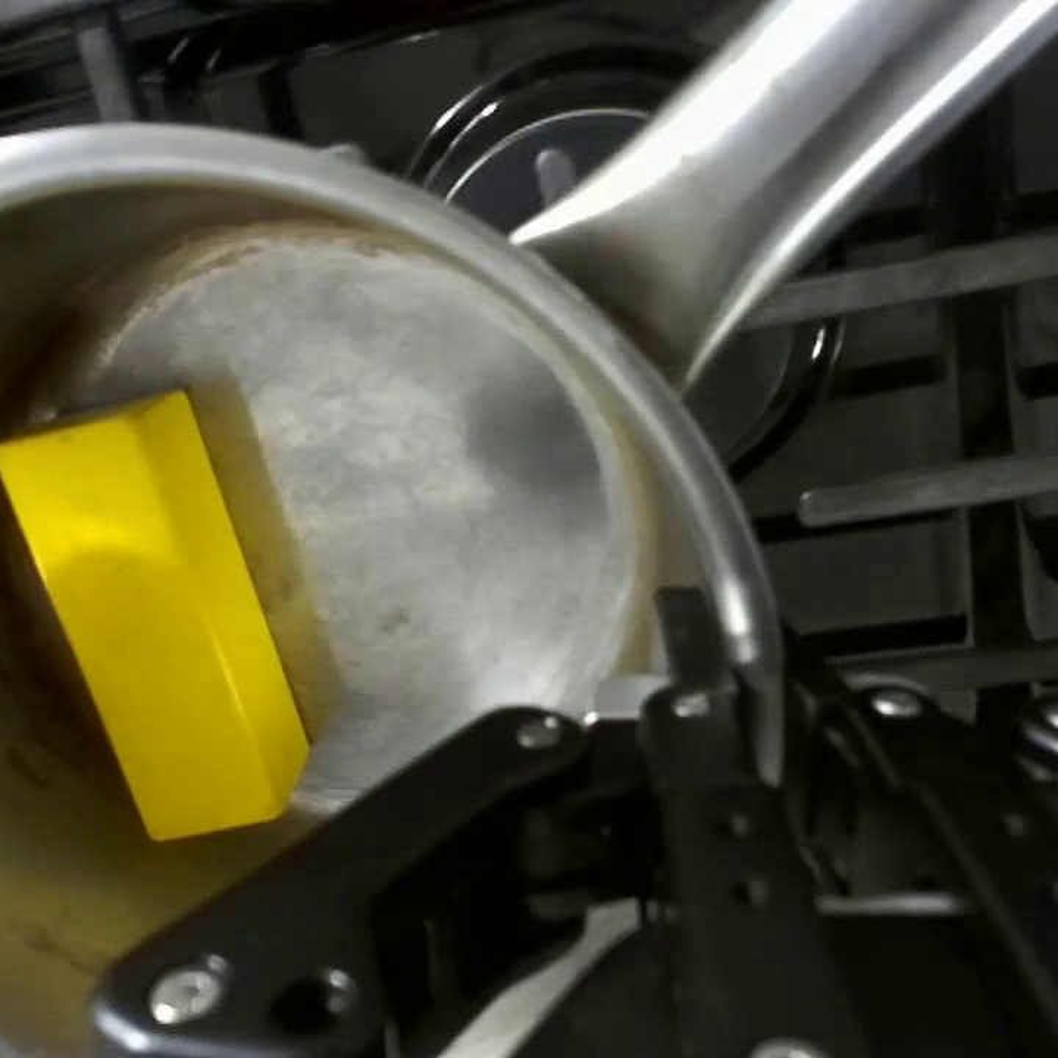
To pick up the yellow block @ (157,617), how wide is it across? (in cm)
Somewhere near 3.5 cm.
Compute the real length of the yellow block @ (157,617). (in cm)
It measures roughly 8.2 cm.
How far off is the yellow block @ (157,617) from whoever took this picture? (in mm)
Close to 199 mm.
